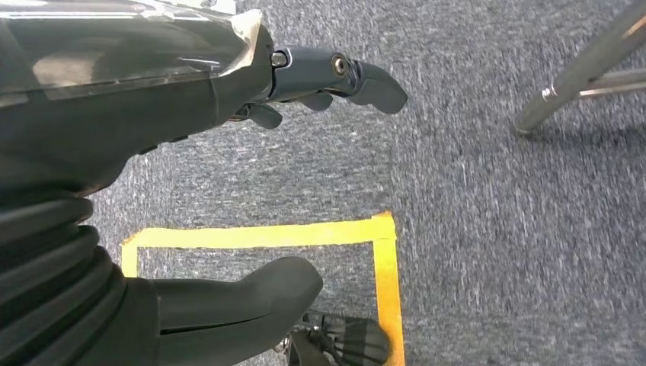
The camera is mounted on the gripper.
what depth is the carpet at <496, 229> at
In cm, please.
47.0 centimeters
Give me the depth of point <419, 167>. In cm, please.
49.6 centimeters
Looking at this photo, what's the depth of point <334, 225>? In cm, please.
49.2 centimeters
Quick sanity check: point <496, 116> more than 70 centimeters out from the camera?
No
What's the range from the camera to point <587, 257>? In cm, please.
45.3 centimeters
